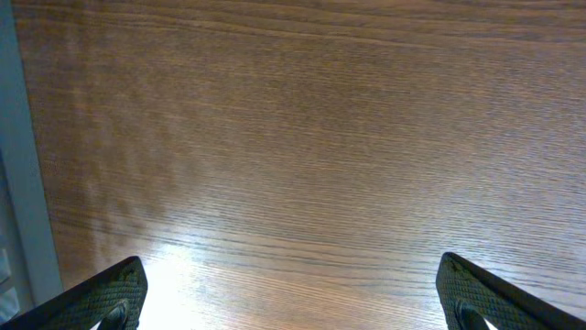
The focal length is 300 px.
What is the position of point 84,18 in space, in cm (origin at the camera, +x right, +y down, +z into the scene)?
(-14.0, -9.8, 19.7)

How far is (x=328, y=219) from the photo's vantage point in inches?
8.22

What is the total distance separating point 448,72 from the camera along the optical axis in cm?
16.4

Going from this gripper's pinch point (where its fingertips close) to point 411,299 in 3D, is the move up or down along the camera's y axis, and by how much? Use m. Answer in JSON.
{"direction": "down", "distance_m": 0.064}

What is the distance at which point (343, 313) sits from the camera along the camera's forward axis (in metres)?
0.23

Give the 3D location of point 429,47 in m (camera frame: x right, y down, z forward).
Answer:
(0.074, -0.065, 0.162)

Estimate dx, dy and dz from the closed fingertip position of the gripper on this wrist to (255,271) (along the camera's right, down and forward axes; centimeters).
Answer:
(-2.9, 5.1, 14.2)

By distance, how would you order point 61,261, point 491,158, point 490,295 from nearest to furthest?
1. point 490,295
2. point 491,158
3. point 61,261

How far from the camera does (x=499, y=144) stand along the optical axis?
0.17 meters

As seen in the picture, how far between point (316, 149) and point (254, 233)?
0.08 meters

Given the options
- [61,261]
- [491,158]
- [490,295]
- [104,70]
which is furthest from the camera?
[61,261]

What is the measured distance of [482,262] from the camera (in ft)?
0.64

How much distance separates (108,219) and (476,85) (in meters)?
0.29

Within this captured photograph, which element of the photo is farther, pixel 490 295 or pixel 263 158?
pixel 263 158

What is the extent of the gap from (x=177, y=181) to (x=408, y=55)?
0.18m

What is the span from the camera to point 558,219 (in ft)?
0.58

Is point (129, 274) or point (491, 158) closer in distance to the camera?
point (129, 274)

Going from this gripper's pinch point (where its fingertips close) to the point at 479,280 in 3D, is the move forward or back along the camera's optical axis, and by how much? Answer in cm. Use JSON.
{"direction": "back", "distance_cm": 2.0}

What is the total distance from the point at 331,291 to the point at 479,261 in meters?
0.10

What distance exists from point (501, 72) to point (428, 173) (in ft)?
0.22

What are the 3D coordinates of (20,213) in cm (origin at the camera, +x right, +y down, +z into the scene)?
(-21.6, 3.7, 23.2)

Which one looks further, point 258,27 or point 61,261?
point 61,261

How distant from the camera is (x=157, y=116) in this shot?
0.21 meters

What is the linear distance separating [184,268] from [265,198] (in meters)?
0.10

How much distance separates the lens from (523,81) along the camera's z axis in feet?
0.52

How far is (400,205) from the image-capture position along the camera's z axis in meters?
0.20

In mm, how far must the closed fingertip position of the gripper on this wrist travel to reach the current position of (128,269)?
48
